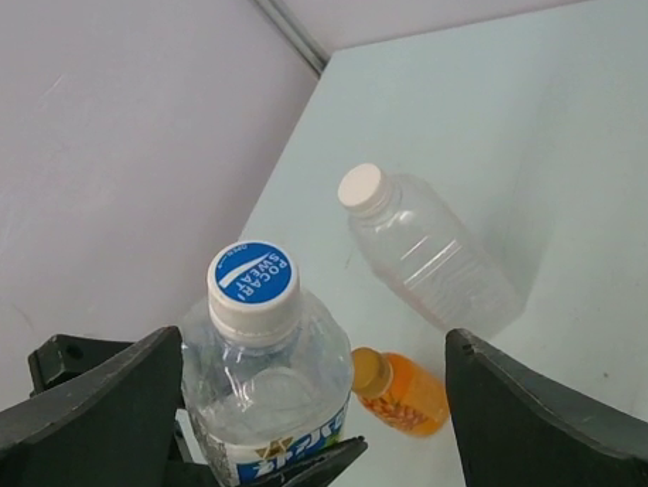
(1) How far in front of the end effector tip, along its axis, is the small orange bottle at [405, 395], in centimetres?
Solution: Looks like 14.5 centimetres.
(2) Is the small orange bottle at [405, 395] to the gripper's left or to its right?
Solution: Right.
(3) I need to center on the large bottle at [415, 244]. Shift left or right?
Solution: Right, I think.
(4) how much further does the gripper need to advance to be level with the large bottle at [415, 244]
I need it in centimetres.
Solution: Approximately 21.0 centimetres.
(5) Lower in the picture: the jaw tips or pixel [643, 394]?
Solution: In the picture, pixel [643, 394] appears lower than the jaw tips.
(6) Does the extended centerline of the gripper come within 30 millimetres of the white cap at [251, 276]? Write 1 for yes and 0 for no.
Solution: 1
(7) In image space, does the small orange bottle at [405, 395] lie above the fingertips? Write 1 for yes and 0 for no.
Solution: 0.
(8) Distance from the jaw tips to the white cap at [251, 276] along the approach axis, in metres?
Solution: 0.028 metres or so.
